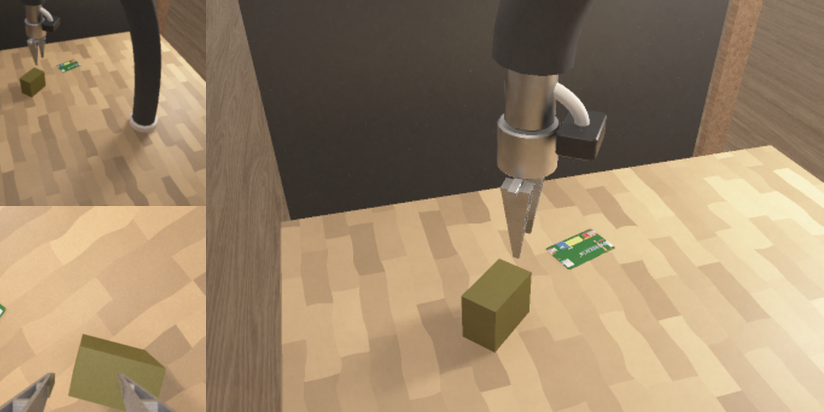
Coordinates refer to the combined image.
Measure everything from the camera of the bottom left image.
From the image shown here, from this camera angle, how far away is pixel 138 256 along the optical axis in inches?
9.55

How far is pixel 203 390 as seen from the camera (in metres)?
0.257

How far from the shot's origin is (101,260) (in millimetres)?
239

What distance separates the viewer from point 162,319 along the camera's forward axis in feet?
0.816

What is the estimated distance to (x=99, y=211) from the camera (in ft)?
0.775

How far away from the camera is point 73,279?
238 millimetres

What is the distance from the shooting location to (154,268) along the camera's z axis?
0.245m

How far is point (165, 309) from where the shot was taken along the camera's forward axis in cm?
24.8
